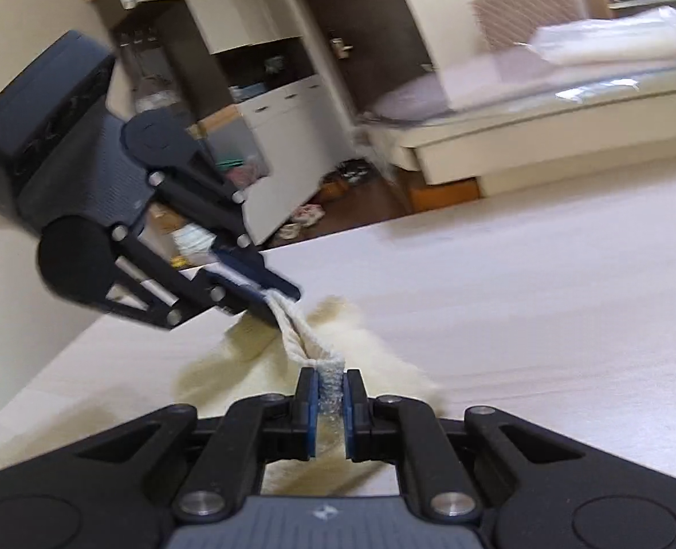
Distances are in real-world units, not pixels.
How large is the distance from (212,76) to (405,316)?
2.42 meters

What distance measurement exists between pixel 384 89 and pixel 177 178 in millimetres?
3290

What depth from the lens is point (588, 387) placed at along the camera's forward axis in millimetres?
168

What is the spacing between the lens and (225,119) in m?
2.35

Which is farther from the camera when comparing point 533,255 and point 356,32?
point 356,32

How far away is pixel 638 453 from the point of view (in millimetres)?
126

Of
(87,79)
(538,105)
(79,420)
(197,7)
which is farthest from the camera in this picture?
(197,7)

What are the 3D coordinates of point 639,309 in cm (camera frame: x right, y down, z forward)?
(16.4, 1.8, 19.0)

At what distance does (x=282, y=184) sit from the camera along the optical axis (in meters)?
2.61

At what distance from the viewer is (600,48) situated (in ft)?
0.96

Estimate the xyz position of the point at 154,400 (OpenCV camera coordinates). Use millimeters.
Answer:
(-153, 105, 322)

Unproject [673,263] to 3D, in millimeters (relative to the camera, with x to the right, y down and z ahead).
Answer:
(206, -8, 202)

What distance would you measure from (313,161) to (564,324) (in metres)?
2.85

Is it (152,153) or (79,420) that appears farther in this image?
(79,420)

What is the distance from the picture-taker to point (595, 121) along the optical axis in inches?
10.31

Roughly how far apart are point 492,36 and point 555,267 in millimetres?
1444

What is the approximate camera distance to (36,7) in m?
1.51

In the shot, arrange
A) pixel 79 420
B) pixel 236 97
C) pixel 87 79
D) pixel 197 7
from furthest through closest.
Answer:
1. pixel 236 97
2. pixel 197 7
3. pixel 79 420
4. pixel 87 79

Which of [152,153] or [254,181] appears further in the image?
[254,181]

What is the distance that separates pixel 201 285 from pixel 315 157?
2.88m

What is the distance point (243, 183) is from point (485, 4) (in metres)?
1.59

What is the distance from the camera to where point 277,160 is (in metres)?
2.59

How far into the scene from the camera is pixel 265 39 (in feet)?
8.58
